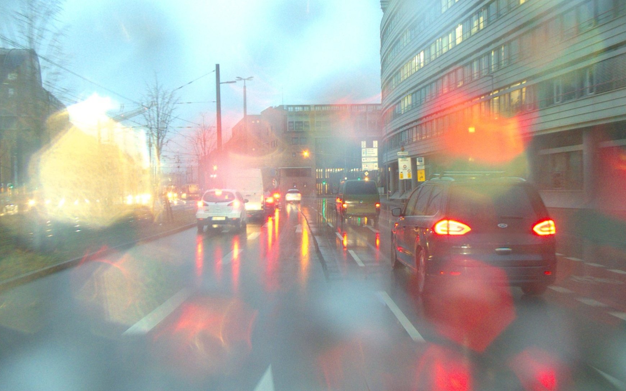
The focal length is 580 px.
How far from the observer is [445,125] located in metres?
37.1

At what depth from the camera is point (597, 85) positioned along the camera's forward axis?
29086mm

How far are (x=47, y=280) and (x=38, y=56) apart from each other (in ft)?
18.6

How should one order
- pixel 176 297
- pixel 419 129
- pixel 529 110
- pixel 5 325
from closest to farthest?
pixel 5 325
pixel 176 297
pixel 529 110
pixel 419 129

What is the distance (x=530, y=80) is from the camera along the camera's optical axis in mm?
35395

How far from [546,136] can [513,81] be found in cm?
387

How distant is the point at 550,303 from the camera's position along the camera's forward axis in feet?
23.9

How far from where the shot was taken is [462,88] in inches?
1783

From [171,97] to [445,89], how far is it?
1920cm

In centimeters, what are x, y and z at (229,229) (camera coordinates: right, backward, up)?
(-311, -2155, -121)

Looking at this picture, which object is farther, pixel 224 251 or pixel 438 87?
pixel 438 87

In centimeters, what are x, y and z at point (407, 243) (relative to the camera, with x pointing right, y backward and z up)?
(124, -752, -60)

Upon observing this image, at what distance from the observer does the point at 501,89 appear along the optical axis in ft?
118

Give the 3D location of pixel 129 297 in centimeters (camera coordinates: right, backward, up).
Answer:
(-262, -832, -139)

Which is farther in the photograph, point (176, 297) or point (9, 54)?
point (9, 54)

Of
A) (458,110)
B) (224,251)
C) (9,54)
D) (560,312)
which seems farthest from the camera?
(458,110)

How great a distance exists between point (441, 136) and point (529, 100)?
5733mm

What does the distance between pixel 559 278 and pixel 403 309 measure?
203cm

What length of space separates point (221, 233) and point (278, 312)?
14787mm

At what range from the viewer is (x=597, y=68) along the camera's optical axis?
94.9 feet

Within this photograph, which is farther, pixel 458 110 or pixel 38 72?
pixel 458 110

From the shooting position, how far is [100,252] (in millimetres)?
13301

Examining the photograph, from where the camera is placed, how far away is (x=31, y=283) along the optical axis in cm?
962
